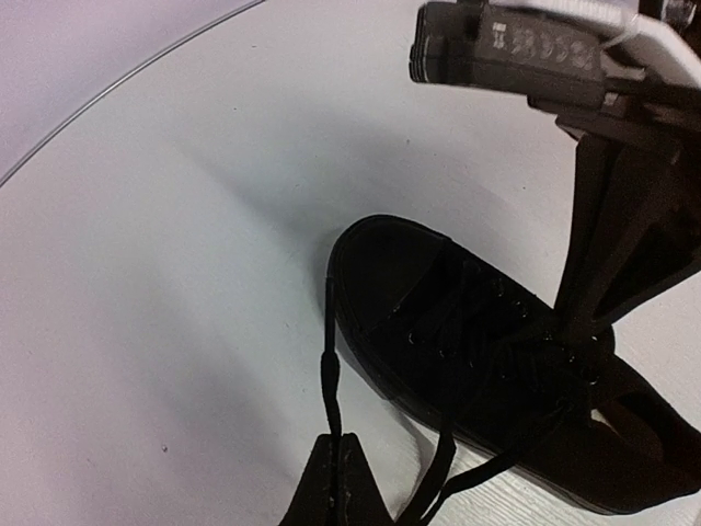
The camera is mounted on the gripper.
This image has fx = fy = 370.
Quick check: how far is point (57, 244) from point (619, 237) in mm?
approx. 380 mm
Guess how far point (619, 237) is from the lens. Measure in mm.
approx. 100 mm
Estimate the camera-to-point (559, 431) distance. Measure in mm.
approx. 148 mm
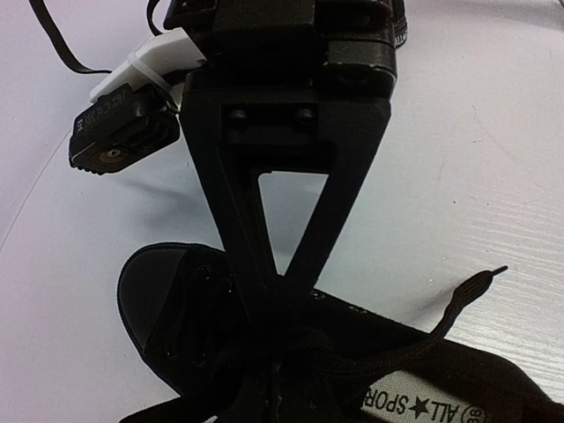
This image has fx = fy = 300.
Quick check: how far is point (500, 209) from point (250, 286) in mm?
approx. 161 mm
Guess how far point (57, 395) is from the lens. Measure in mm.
approx. 189 mm
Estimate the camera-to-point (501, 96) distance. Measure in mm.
approx. 188 mm
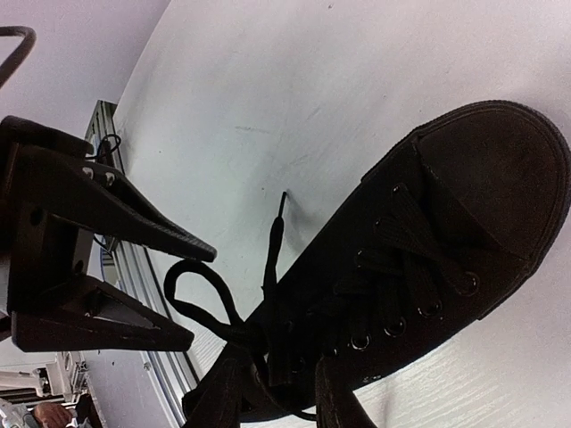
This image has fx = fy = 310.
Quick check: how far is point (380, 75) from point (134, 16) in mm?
approx. 453 mm
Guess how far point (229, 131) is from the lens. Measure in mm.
approx. 261 mm
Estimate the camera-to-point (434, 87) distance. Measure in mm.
approx. 147 mm
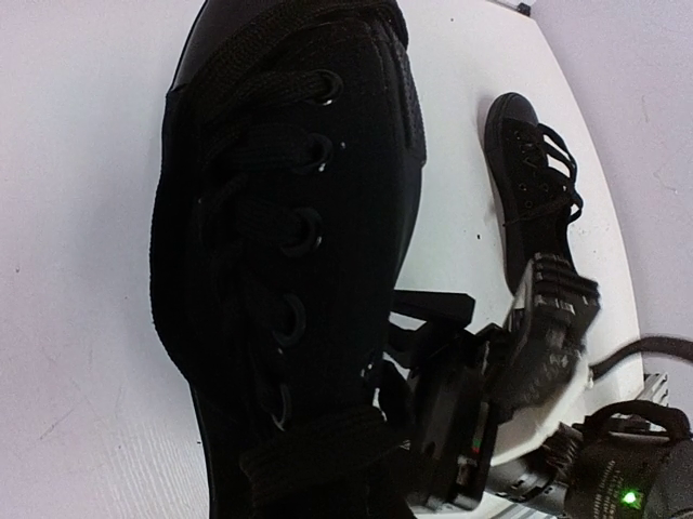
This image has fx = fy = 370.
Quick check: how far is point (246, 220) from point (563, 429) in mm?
approx. 204 mm
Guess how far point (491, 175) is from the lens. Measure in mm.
approx. 385 mm
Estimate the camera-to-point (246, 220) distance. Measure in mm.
approx. 78 mm
